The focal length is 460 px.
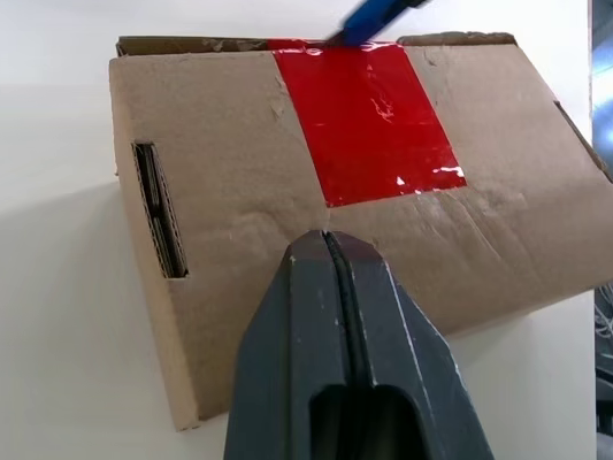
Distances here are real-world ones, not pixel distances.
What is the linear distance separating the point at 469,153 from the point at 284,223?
64mm

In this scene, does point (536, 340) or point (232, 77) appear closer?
point (232, 77)

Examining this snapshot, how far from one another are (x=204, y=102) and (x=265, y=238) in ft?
0.130

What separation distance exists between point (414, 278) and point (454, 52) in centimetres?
8.9

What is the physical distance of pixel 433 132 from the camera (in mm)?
134

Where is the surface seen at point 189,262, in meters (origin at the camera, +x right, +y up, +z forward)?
(-0.025, -0.007, 0.096)

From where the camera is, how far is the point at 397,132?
12.9 cm

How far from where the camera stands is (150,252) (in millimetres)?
103

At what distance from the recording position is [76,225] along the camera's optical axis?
0.142 metres

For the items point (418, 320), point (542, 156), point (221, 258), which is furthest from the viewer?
point (542, 156)

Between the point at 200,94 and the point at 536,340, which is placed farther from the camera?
the point at 536,340

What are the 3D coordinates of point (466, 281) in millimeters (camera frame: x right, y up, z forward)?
(40, -13, 114)

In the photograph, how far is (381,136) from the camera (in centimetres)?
12.6

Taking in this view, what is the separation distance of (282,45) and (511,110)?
0.078 metres

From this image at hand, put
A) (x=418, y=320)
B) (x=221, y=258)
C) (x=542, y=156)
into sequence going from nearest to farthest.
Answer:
(x=418, y=320) < (x=221, y=258) < (x=542, y=156)

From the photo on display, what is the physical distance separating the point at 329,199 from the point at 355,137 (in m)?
0.022

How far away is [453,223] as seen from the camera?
121mm

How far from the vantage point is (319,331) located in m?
0.064

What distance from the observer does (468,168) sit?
13.2cm

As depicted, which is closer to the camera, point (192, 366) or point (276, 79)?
point (192, 366)

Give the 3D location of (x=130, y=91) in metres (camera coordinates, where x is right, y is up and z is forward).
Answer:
(-0.044, 0.034, 0.109)

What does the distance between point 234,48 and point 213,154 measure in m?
0.038

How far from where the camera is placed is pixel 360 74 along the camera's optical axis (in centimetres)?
13.5
